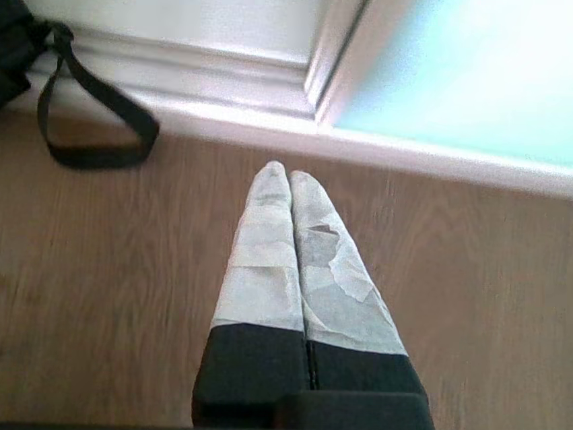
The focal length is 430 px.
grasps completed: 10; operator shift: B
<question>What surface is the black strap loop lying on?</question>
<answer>the wood floor</answer>
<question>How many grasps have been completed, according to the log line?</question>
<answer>10 grasps</answer>
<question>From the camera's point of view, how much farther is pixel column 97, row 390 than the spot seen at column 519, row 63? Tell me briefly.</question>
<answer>My estimate is 17.7 cm.</answer>
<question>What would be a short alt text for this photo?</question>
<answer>Taped gripper fingers above a wood floor</answer>
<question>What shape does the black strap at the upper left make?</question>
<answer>a loop</answer>
